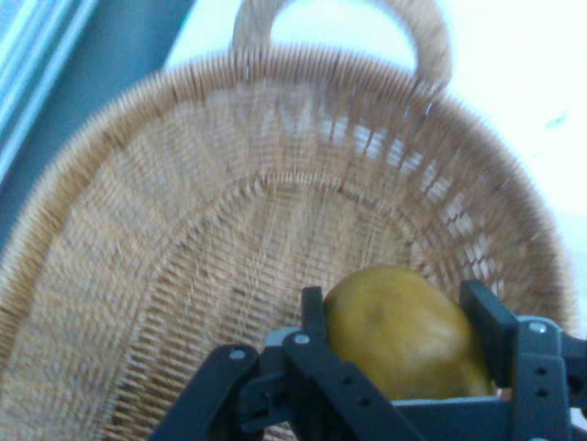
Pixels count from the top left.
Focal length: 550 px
Question: Let me know whether the spot at (179,43) is farther from the camera than 80 cm.
Answer: No.

Question: What distance separates the spot at (179,43) from the spot at (434,224)?
Answer: 21.0 cm.

Question: please estimate depth for the spot at (561,216)
Answer: 32.7 cm.

Question: Estimate the true distance between the spot at (409,216) and the spot at (178,106).
Answer: 14.4 cm.

Question: If I'm looking through this camera, how far away is the spot at (409,216)?
Answer: 32.2 cm.

